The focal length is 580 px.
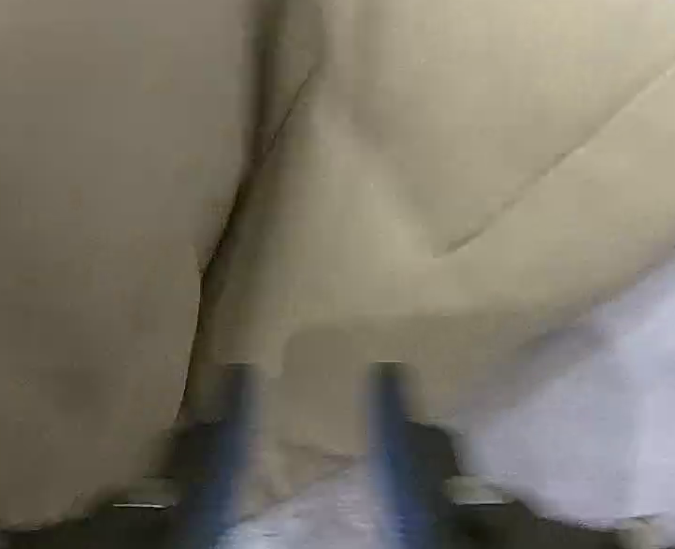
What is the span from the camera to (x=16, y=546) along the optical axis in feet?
0.21

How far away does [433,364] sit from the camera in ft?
0.50

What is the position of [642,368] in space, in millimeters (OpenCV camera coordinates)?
(76, 24, 129)

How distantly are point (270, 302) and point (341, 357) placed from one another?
30mm

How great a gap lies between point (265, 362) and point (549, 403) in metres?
0.09

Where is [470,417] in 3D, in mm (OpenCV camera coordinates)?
(38, 40, 157)

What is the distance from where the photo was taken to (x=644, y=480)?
126mm

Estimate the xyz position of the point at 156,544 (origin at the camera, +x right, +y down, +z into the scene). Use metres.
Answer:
(-0.023, 0.036, 0.067)

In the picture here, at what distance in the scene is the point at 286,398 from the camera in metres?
0.17

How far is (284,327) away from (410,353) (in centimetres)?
4.1

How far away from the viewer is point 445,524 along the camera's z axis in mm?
72

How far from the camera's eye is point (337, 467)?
17.1 cm

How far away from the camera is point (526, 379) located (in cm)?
14.9

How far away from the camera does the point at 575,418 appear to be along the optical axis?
0.14m

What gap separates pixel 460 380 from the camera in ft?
0.49
